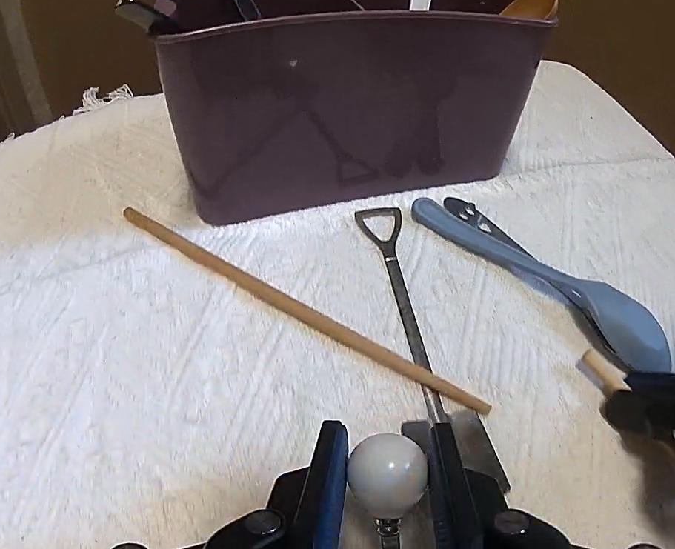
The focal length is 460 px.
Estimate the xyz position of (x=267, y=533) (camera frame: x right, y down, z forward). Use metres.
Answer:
(-0.014, 0.046, 0.072)

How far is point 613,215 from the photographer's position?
245 millimetres

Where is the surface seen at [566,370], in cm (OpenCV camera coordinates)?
(10.0, 4.1, 17.8)

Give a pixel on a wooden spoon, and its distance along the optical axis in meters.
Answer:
(533, 5), 0.188 meters

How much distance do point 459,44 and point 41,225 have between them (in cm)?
24.4

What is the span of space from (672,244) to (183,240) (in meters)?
0.287

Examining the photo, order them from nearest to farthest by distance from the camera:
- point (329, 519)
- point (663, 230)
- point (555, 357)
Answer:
point (329, 519) → point (555, 357) → point (663, 230)

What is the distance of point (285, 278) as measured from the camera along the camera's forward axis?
20.7cm

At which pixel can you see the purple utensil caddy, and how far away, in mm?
(347,111), 196 mm

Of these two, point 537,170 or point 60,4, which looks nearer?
point 537,170

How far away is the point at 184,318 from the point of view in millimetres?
192

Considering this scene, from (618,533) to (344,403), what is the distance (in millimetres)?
123

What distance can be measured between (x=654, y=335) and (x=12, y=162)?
0.424 m

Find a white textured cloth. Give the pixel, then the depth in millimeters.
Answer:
(95, 407), 165 millimeters

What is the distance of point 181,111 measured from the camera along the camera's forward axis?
0.177 metres

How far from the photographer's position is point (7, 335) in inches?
7.28

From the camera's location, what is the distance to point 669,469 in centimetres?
14.5

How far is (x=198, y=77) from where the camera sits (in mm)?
163

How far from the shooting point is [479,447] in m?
0.155

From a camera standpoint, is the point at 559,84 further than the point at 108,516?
Yes
